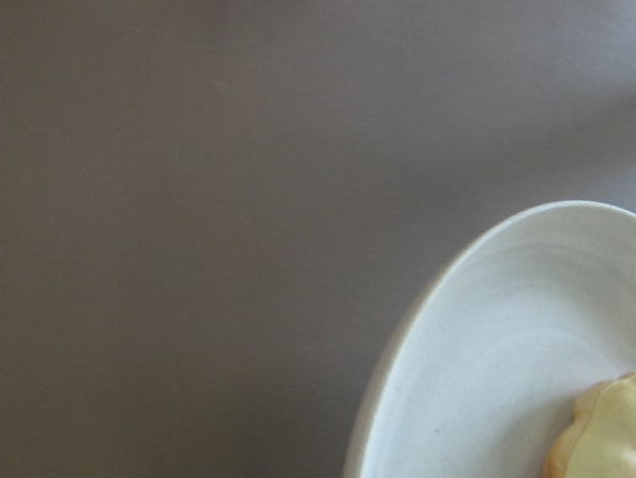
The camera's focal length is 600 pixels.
1. how far away is the point at (342, 121) from the camera in this shot
Report lengths in cm. No need to be exact.
25
2. If I'm looking through this camera, how far away is the point at (133, 122) in cm? No need to be exact.
22
3. Along the viewing direction, how far away is the point at (388, 338) in cm? No need to be exact.
24
4. Guess how far the point at (329, 332) is from the lens. Report lengths in cm. No need to be exact.
23
5. How far is it from the point at (467, 469) over to the point at (143, 177) in cm? No need to be exact.
15
